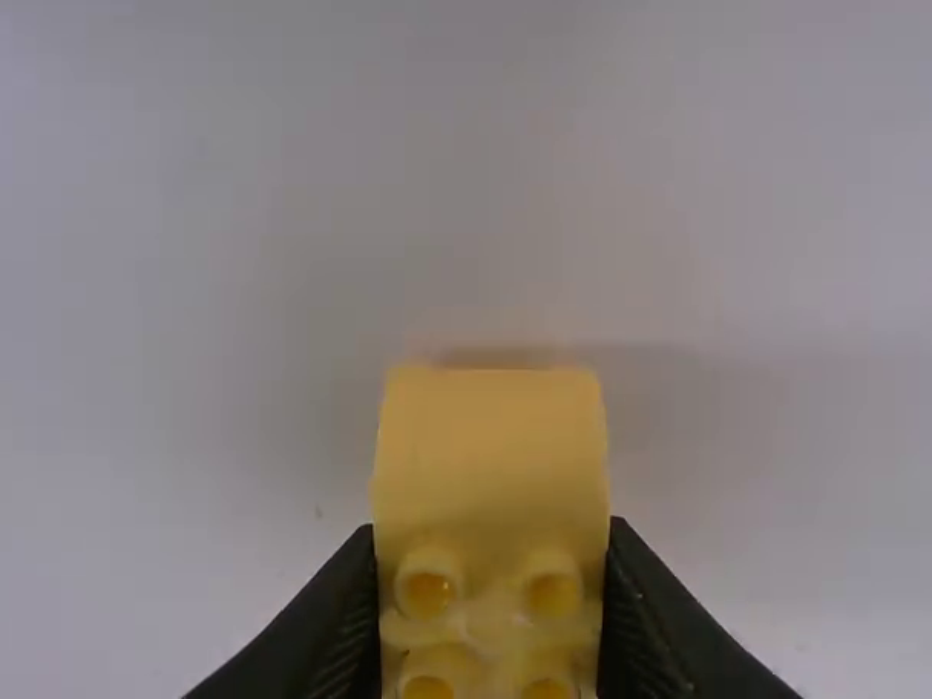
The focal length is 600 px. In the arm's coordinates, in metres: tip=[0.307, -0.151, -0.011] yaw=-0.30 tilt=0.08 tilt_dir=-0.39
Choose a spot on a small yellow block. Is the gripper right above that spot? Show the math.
Small yellow block: at (491, 448)
Spot straight below the gripper: (494, 554)
Offset right in the image ≈ -0.001 m
Offset up in the image ≈ 0.023 m
Image right, in the arm's axes = (cos(yaw), sin(yaw)) = (cos(-0.30), sin(-0.30)) = (0.955, -0.296)
Image up, in the arm's axes = (-sin(yaw), cos(yaw)) = (0.296, 0.955)
Move = offset right × image right + offset up × image up = -0.001 × (0.955, -0.296) + 0.023 × (0.296, 0.955) = (0.006, 0.022) m
New position = tip + move = (0.307, -0.151) + (0.006, 0.022) = (0.313, -0.129) m
Distance to move = √(0.006² + 0.022²) = 0.023 m
Lined up (within 0.02 m)? 0.023 ≥ 0.02, so no
